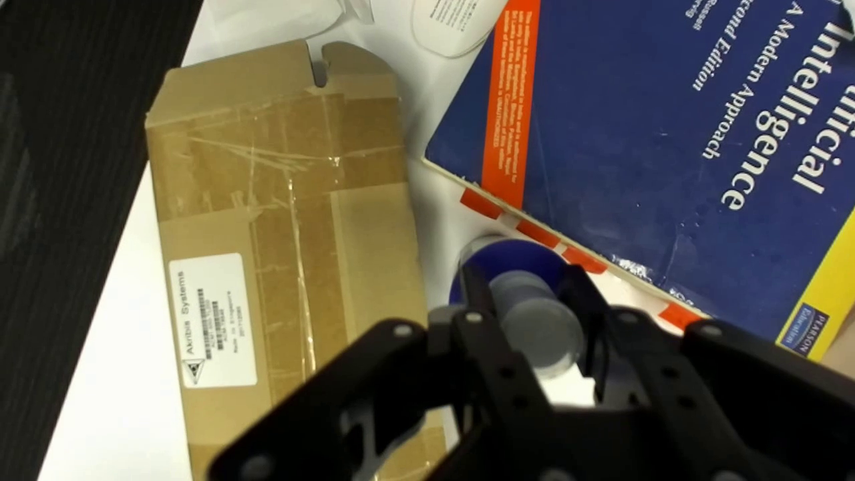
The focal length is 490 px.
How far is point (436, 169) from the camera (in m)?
0.285
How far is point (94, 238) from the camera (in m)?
1.224
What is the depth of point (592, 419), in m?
0.093
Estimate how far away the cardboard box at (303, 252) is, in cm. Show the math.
Physical size ≈ 15.0 cm
Opposite edges: (166, 271), (415, 237)
Size in pixels = √((415 − 166)² + (271 − 237)²) = 251 px
Depth = focal length × physical size ÷ size in pixels = 490 × 15.0 ÷ 251 = 29.3 cm
